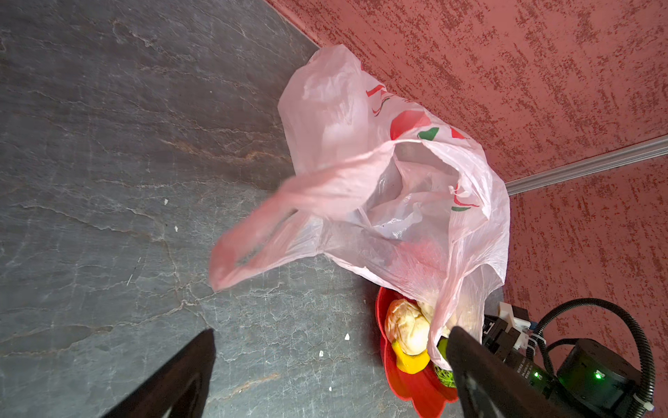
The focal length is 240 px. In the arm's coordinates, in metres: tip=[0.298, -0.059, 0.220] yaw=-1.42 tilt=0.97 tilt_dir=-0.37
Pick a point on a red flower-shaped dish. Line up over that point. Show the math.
Red flower-shaped dish: pixel (421, 388)
Spot straight below the gripper: (213, 314)
Error right in the image ≈ 0.314 m
Error up in the image ≈ -0.115 m
Image right, in the arm's axes = (cos(yaw), sin(yaw)) = (cos(-1.42), sin(-1.42)) = (0.150, -0.989)
Image up, in the arm's axes = (-sin(yaw), cos(yaw)) = (0.989, 0.150)
Move = error right · image right + error up · image up = 0.314 · (0.150, -0.989) + (-0.115) · (0.989, 0.150) = (-0.067, -0.328) m
Target = tip + move = (0.298, -0.059) + (-0.067, -0.328) = (0.231, -0.387) m
Distance to move = √((-0.067)² + (-0.328)²) = 0.335 m
Lined up before the move (within 0.02 m)? 0.335 ≥ 0.02, so no
